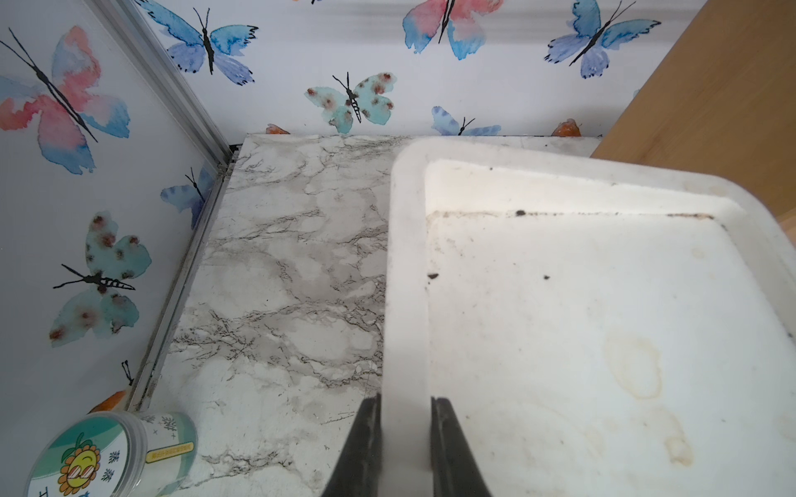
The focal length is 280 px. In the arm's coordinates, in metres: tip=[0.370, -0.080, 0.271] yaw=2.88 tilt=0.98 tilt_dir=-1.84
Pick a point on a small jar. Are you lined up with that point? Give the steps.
Small jar: pixel (107, 455)
Spot straight below the gripper: (400, 409)
Offset right in the image ≈ -0.245 m
Offset up in the image ≈ -0.028 m
Image right, in the arm's axes = (cos(yaw), sin(yaw)) = (cos(2.88), sin(2.88)) = (-0.966, 0.259)
Image up, in the arm's axes = (-sin(yaw), cos(yaw)) = (-0.259, -0.966)
Move = offset right × image right + offset up × image up = -0.245 × (-0.966, 0.259) + (-0.028) × (-0.259, -0.966) = (0.244, -0.036) m
Goal = tip + move = (0.370, -0.080) + (0.244, -0.036) = (0.614, -0.116) m
Length of the move = √(0.244² + (-0.036)²) = 0.247 m
Lined up (within 0.02 m)? 0.247 ≥ 0.02, so no
